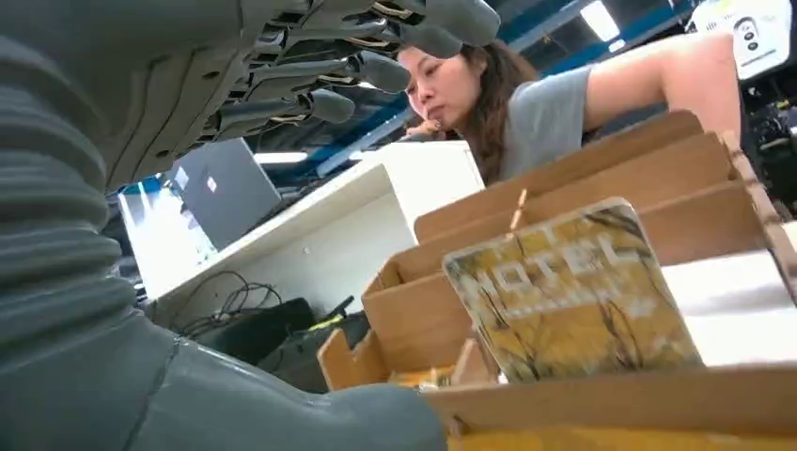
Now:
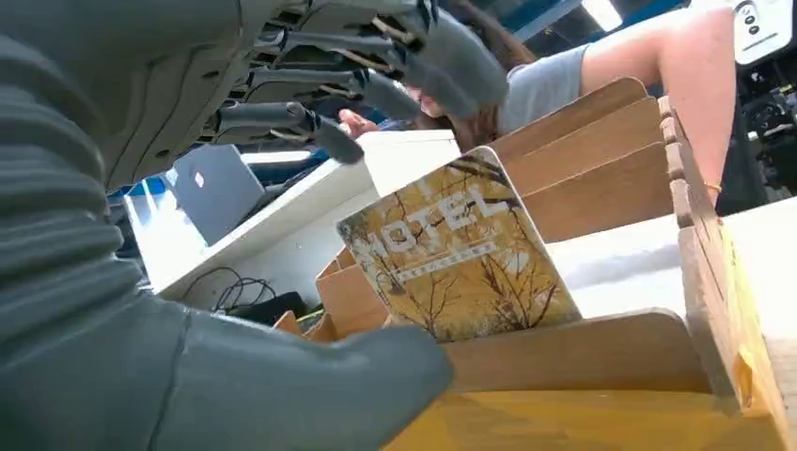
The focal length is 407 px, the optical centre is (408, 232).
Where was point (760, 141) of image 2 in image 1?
[757, 155]
